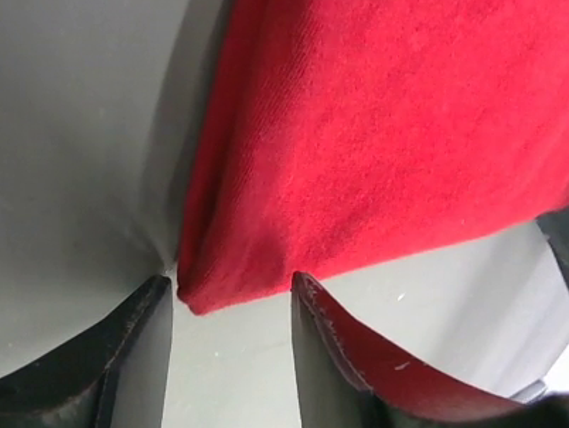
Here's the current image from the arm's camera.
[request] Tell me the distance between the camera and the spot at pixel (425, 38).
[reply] About 15.7 cm
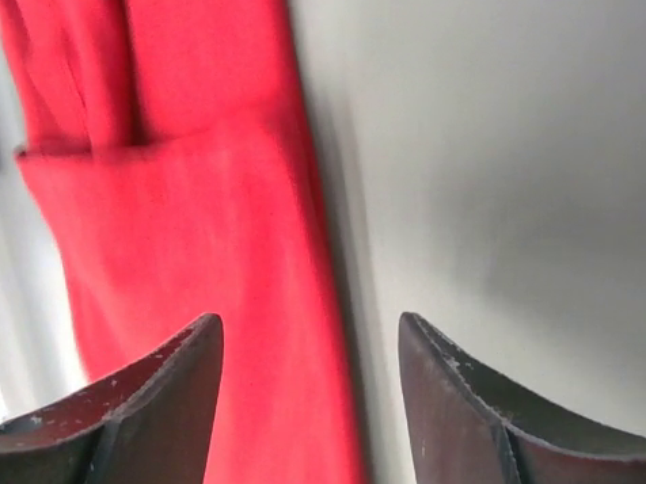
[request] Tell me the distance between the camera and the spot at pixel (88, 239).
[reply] About 26.8 cm
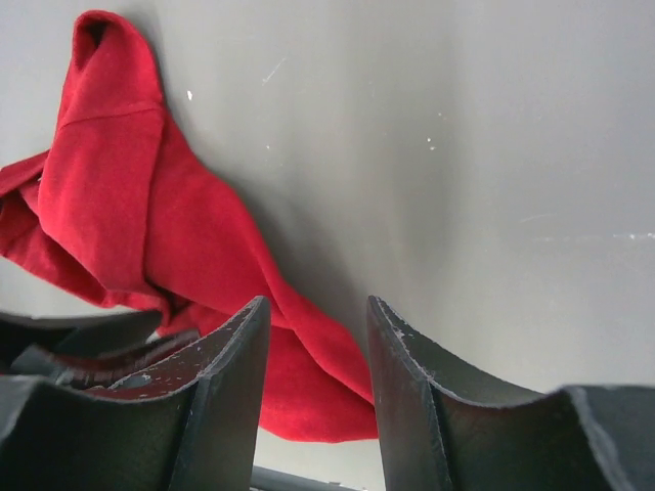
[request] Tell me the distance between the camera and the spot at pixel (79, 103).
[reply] About 28.5 cm
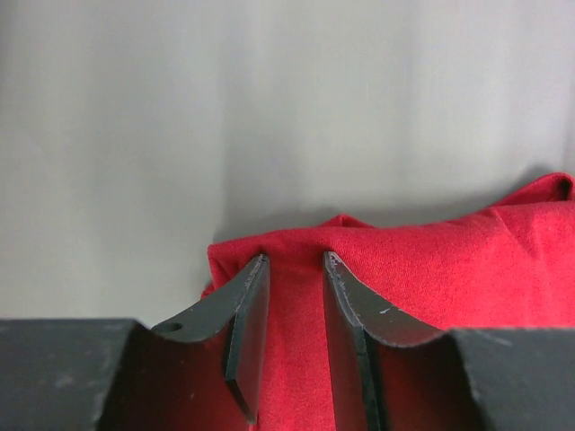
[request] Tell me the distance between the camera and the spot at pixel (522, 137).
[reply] About 19.6 cm
